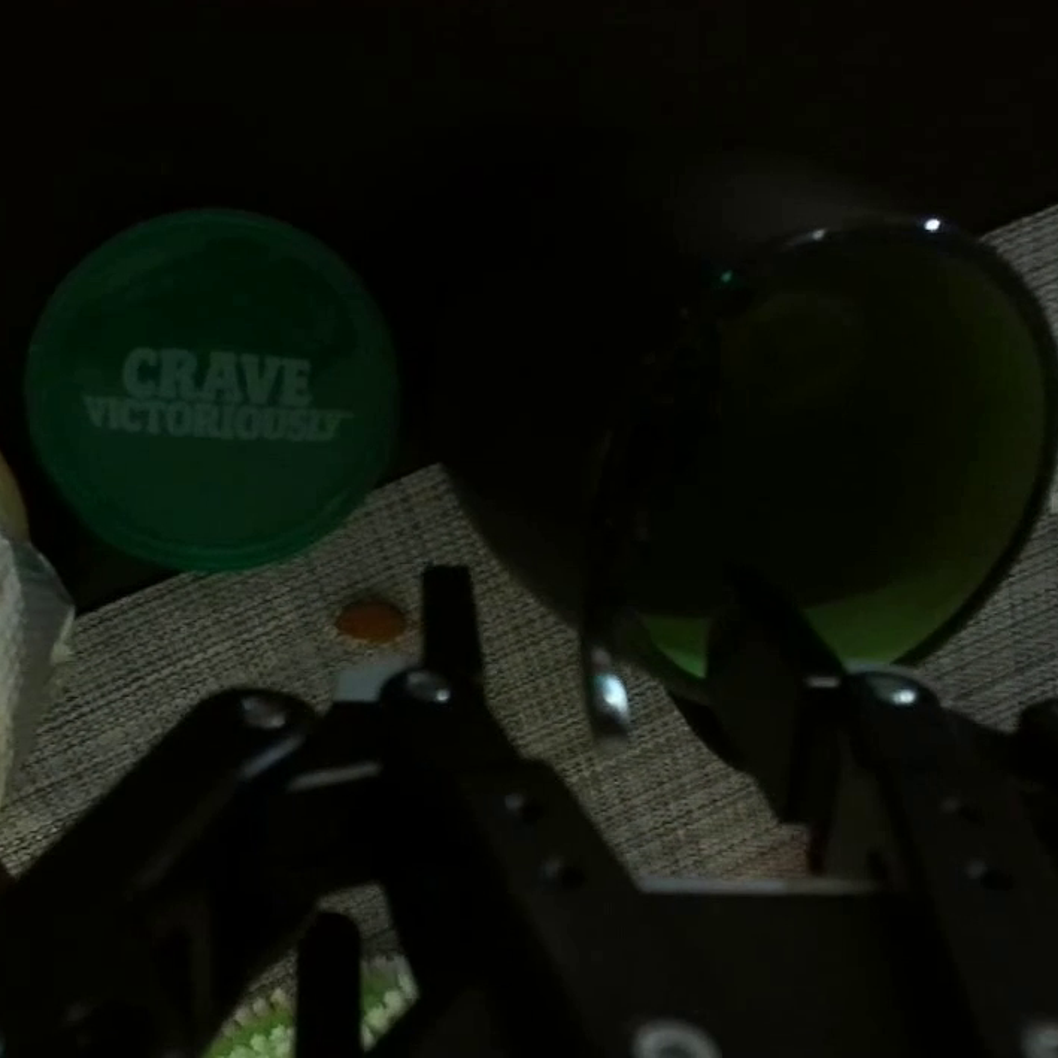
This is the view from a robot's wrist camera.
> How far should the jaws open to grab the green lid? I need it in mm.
84 millimeters
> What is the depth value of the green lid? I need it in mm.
251 millimeters
